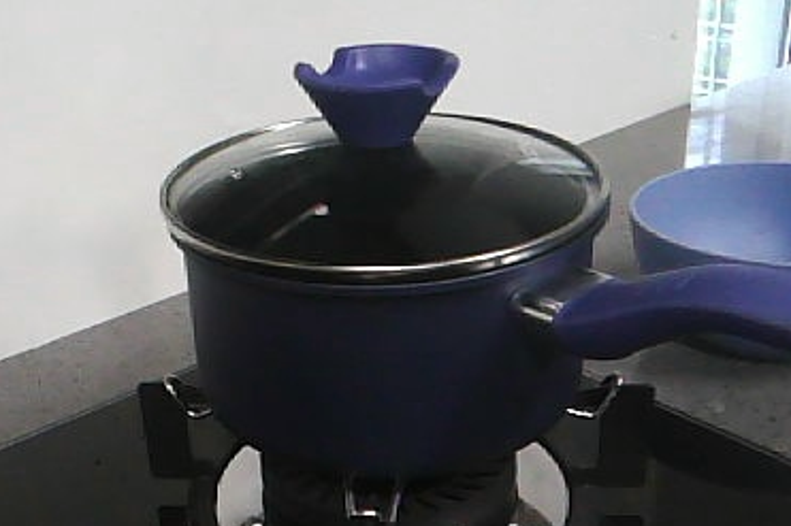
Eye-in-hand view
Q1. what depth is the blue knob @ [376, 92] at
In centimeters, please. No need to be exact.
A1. 36 cm.

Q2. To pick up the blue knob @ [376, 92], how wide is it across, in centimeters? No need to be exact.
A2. 5 cm.

